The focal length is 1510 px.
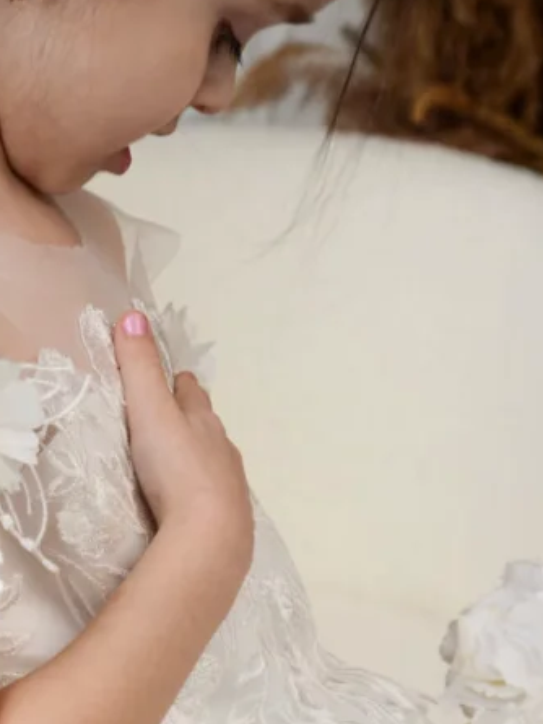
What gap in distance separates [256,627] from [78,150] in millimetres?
244

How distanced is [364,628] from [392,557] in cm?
11

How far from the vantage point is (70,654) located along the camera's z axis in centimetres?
57

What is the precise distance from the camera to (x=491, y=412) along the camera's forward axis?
1301 millimetres

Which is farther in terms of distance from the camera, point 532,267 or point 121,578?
point 532,267

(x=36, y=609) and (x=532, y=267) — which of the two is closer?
(x=36, y=609)

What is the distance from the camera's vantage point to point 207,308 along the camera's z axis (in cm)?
139

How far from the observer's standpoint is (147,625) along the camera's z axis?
1.93ft

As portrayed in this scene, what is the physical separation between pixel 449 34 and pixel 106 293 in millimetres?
740

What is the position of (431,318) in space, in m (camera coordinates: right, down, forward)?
(0.14, -0.04, 1.34)

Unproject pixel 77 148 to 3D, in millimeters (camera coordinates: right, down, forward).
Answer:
(-86, -95, 671)

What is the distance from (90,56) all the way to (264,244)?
748 millimetres

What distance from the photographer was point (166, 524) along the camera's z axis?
0.64 metres

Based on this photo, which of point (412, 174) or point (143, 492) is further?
point (412, 174)

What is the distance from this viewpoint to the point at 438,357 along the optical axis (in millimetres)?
1334

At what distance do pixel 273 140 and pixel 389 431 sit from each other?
289 millimetres

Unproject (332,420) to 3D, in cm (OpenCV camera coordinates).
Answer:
(5, 5, 137)

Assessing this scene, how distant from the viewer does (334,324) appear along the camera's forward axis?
1.37m

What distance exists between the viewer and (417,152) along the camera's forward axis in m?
1.37

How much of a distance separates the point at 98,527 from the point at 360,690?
0.78 ft

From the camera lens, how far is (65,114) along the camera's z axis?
653mm
